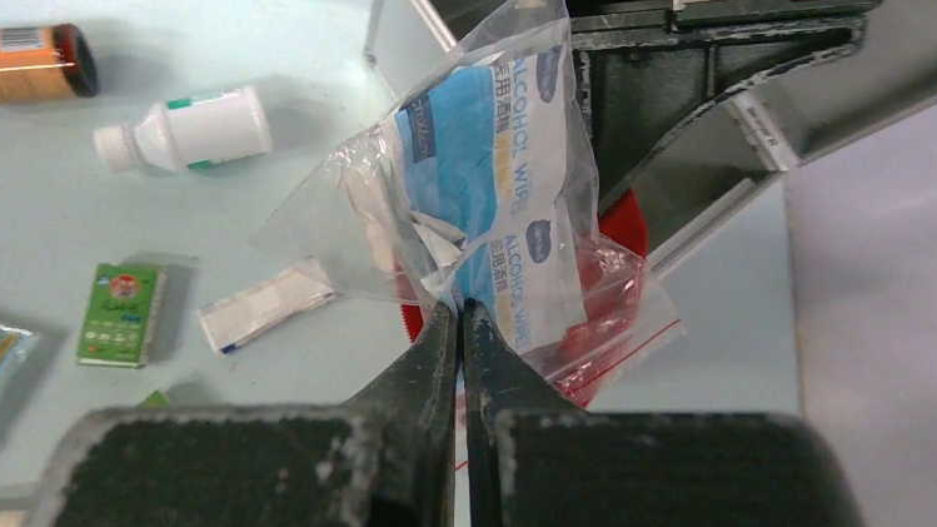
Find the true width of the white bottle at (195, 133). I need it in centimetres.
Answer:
4.3 centimetres
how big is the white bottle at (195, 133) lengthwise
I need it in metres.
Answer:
0.100 metres
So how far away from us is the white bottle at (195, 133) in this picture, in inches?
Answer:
13.2 inches
